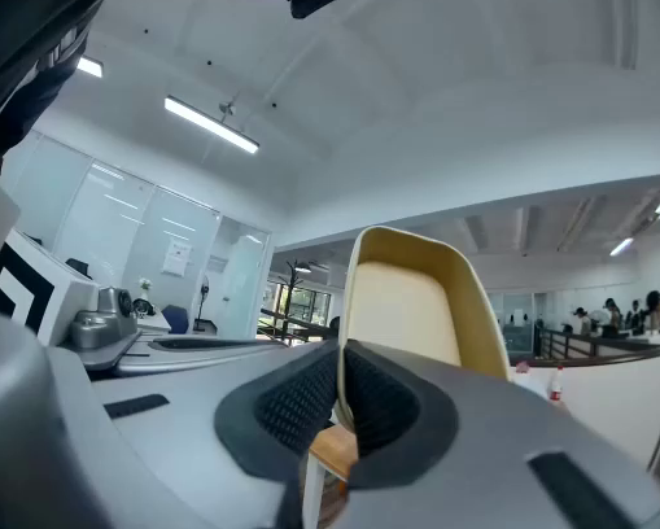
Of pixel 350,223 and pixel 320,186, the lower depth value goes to pixel 350,223.
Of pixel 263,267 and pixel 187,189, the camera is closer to pixel 187,189.
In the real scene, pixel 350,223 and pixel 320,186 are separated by 1.2 m, point to point.
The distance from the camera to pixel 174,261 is 2.6 m.
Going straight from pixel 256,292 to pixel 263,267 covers 0.5 m.
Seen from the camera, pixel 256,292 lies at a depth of 3.4 m.
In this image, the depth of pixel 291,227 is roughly 3.5 m.
